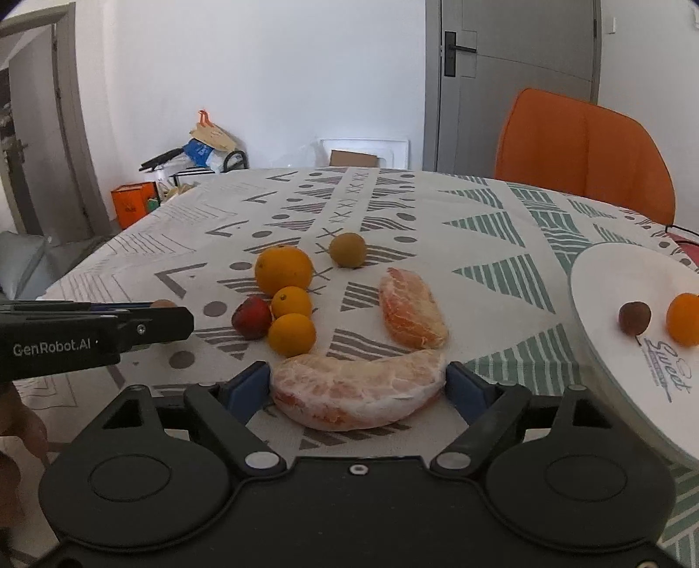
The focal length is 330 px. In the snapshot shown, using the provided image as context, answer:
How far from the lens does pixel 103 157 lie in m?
1.791

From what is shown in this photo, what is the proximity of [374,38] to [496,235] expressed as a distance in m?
1.487

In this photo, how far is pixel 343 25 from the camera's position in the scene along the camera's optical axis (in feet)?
3.941

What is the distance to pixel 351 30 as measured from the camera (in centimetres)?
121.4

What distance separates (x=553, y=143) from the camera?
1.803 ft

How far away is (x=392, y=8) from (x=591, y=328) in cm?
165.5

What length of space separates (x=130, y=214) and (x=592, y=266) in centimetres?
264.6

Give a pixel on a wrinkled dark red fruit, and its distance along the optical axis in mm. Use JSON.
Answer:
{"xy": [251, 318], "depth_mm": 179}

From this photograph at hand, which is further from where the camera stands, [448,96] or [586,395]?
[448,96]

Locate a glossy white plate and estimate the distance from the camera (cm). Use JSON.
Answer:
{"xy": [612, 280], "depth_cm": 18.6}

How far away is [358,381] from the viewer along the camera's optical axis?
0.135 meters

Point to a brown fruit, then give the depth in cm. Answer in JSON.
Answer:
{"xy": [634, 318], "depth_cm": 15.7}

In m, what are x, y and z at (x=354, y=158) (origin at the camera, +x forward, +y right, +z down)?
(1.573, -0.027, -0.664)

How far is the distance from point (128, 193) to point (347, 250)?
2.412 meters

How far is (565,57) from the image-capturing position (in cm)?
102.4

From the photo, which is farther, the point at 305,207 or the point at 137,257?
the point at 305,207

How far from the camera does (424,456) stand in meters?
0.126

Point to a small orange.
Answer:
[684,318]

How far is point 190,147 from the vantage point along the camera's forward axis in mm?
1534

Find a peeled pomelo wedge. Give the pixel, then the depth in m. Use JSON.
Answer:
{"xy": [356, 391], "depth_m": 0.132}

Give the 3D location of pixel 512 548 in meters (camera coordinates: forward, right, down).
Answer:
(0.033, 0.023, 0.039)

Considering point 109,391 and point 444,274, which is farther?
point 444,274
